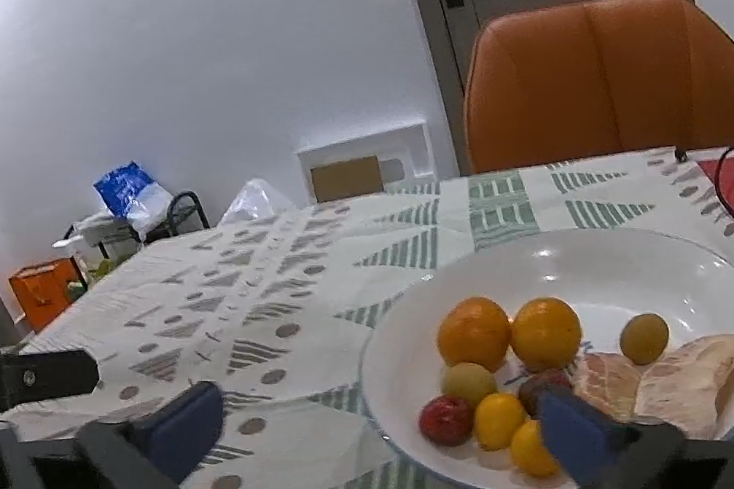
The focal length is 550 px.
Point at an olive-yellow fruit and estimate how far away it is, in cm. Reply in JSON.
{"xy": [644, 335], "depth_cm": 25.1}
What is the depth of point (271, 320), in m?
0.41
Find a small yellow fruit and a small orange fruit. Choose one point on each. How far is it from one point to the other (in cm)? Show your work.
Small yellow fruit: at (498, 414), depth ≈ 23.4 cm
Small orange fruit: at (474, 331), depth ≈ 27.8 cm
Gap in the image plane ≈ 3.2 cm
Depth gap = 27.8 − 23.4 = 4.4 cm
Distance = √(gap in the image plane² + depth gap²) = √(3.2² + 4.4²) = 5.4 cm
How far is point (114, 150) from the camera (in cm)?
204.7
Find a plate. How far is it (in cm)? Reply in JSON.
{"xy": [611, 275], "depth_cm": 31.0}
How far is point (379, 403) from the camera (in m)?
0.25
